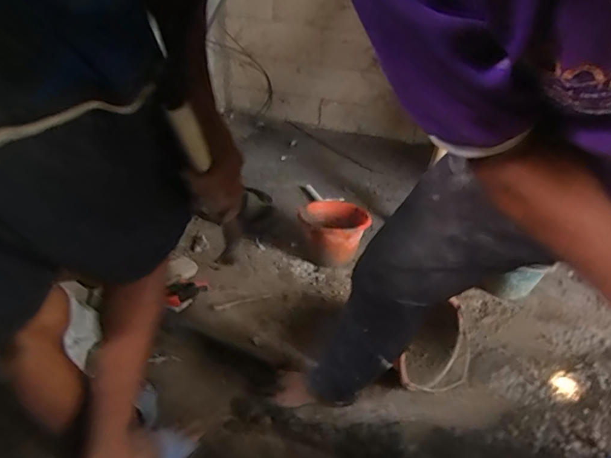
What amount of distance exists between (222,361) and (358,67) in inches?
70.79

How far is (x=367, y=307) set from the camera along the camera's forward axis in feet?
2.509

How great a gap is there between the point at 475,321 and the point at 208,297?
0.793 m

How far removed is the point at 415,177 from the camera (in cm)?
197.3

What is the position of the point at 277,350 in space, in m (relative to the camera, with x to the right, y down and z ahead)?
(-0.070, 0.314, 1.124)

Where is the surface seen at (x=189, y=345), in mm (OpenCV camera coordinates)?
(-283, 288, 1083)

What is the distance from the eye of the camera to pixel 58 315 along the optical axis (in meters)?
0.591

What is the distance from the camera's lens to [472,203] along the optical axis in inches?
22.81

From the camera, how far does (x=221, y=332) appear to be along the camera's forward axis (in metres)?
1.165

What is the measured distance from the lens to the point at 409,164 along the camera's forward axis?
2.082 m

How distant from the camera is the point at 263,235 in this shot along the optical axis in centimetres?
152.7

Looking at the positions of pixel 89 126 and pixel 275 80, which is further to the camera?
pixel 275 80

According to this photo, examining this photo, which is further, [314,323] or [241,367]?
[314,323]

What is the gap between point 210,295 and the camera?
128.4 centimetres

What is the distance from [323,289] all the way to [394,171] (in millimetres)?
907

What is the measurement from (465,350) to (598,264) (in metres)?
0.820

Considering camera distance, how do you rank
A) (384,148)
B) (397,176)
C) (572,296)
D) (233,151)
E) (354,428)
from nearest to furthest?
(233,151) → (354,428) → (572,296) → (397,176) → (384,148)

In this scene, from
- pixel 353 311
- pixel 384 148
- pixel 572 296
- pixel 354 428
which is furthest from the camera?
pixel 384 148

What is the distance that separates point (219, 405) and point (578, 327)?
1031 millimetres

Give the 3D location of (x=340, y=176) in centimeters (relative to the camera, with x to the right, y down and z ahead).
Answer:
(16.4, -24.4, 197.6)

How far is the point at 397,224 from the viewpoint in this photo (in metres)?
0.670

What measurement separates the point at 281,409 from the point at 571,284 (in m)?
1.041
